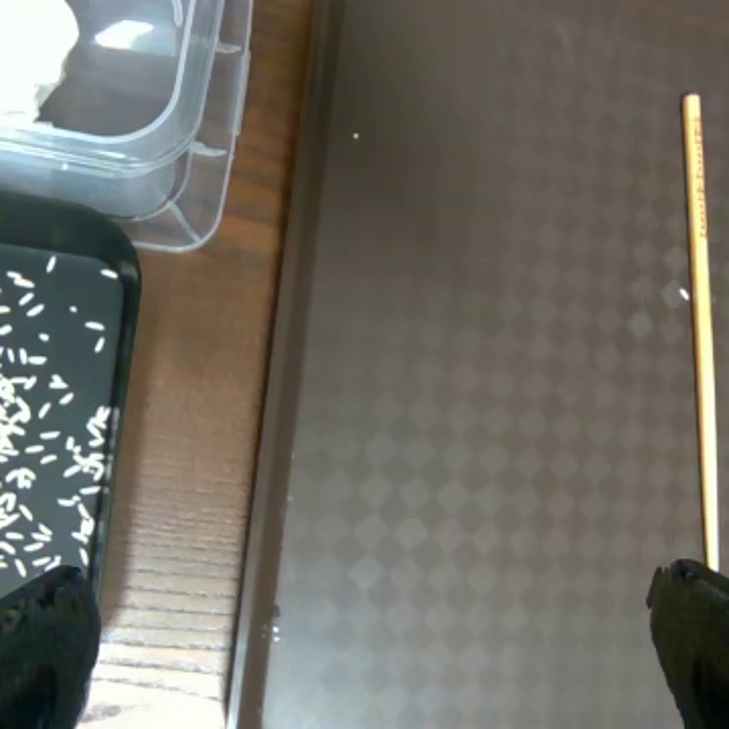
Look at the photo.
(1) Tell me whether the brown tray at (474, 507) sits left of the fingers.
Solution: No.
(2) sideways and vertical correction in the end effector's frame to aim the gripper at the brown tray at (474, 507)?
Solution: Right 0.047 m and down 0.114 m.
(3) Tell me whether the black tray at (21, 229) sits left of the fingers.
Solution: Yes.
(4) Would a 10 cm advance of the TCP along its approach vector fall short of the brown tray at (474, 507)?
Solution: Yes.
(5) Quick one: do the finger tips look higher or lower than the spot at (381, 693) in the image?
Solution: Higher.
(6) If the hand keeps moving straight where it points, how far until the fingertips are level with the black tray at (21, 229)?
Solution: 0.175 m.
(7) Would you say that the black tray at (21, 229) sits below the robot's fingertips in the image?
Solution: No.
